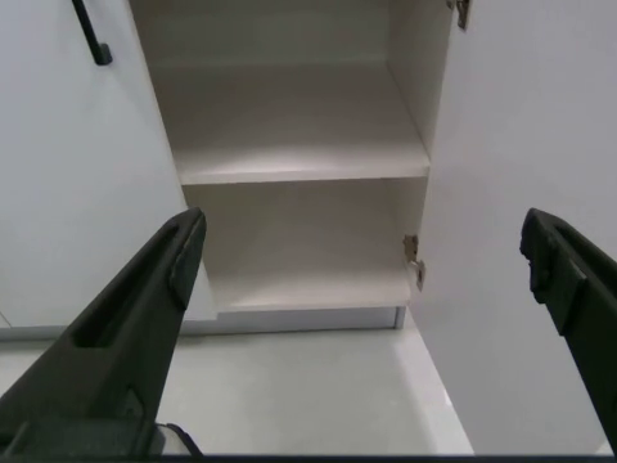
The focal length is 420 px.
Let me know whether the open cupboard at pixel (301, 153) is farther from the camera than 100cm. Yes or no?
no
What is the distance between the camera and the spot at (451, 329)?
approximately 58.9cm
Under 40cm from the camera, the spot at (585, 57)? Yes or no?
yes
